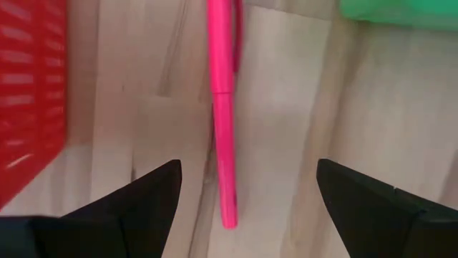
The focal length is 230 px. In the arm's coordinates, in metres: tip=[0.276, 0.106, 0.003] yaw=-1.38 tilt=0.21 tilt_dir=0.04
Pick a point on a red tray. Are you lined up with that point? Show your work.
Red tray: pixel (28, 94)
Where the gripper would land: (248, 160)
Gap right in the picture: about -0.085 m
Gap up in the picture: about 0.037 m
Picture right, in the arm's axes = (cos(yaw), sin(yaw)) = (cos(-1.38), sin(-1.38)) = (0.190, -0.982)
Picture up, in the arm's axes = (-sin(yaw), cos(yaw)) = (0.982, 0.190)
Move = gap right * picture right + gap up * picture up = -0.085 * (0.190, -0.982) + 0.037 * (0.982, 0.190) = (0.020, 0.090) m
Target = tip + move = (0.276, 0.106) + (0.020, 0.090) = (0.296, 0.196) m
Distance to move = sqrt(0.020^2 + 0.090^2) = 0.092 m
Lined up (within 0.02 m)? 0.092 >= 0.02, so no
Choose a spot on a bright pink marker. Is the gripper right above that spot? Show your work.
Bright pink marker: pixel (223, 122)
Where the gripper would land: (248, 160)
Gap right in the picture: about -0.013 m
Gap up in the picture: about 0.023 m
Picture right, in the arm's axes = (cos(yaw), sin(yaw)) = (cos(-1.38), sin(-1.38)) = (0.190, -0.982)
Picture up, in the arm's axes = (-sin(yaw), cos(yaw)) = (0.982, 0.190)
Move = gap right * picture right + gap up * picture up = -0.013 * (0.190, -0.982) + 0.023 * (0.982, 0.190) = (0.020, 0.017) m
Target = tip + move = (0.276, 0.106) + (0.020, 0.017) = (0.296, 0.123) m
Distance to move = sqrt(0.020^2 + 0.017^2) = 0.026 m
Lined up (within 0.02 m)? 0.026 >= 0.02, so no
